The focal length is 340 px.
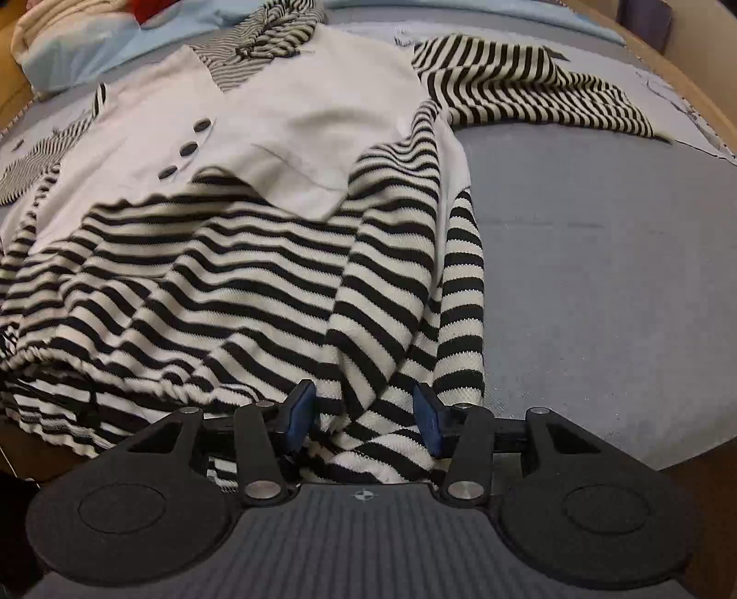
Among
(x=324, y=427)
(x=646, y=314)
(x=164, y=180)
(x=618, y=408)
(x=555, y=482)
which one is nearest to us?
(x=555, y=482)

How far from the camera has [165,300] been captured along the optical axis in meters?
0.18

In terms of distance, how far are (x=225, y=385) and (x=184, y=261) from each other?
0.295 ft

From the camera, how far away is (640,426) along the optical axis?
0.16 metres

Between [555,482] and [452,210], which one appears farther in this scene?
[452,210]

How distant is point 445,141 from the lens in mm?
240

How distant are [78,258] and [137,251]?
7.0 centimetres

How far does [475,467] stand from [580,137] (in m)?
0.38

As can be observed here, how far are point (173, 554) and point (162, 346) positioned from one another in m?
0.16

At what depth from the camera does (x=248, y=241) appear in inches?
8.36

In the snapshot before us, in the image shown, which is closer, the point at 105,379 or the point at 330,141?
the point at 105,379

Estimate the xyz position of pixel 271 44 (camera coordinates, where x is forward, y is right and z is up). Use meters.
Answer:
(0.400, -0.145, 0.412)

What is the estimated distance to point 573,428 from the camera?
7.6 cm

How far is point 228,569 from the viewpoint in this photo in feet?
0.12

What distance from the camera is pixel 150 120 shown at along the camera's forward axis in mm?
334

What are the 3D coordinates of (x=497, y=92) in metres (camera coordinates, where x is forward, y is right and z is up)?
(0.312, 0.148, 0.246)

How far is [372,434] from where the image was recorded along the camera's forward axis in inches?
5.80

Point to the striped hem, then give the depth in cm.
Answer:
(378, 429), 14.9 cm
